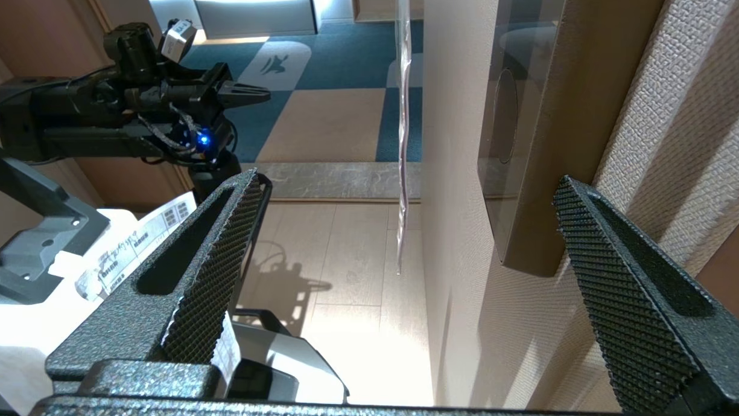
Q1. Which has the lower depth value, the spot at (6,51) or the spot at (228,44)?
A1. The spot at (6,51).

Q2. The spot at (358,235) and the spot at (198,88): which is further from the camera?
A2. The spot at (358,235).

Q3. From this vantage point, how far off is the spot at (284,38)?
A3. Roughly 288.9 centimeters.

